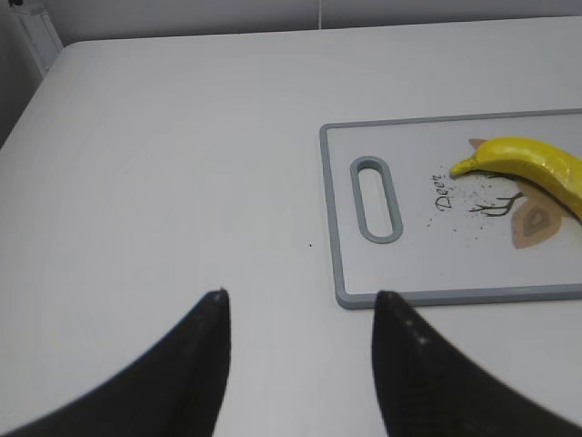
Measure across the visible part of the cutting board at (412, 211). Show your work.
Actual size: about 21.6 cm
Endpoints: (327, 216), (558, 204)
Size in the image = sqrt((558 - 327)^2 + (216 - 204)^2) = 231 px
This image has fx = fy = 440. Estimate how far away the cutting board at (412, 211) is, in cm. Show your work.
Distance from the camera = focal length * actual size / size in the image = 440 * 21.6 / 231 = 41.1 cm
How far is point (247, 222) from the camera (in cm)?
43.6
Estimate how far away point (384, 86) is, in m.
0.562
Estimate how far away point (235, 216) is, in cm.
44.2
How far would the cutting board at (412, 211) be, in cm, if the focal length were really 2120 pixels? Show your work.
Distance from the camera = focal length * actual size / size in the image = 2120 * 21.6 / 231 = 198.2 cm
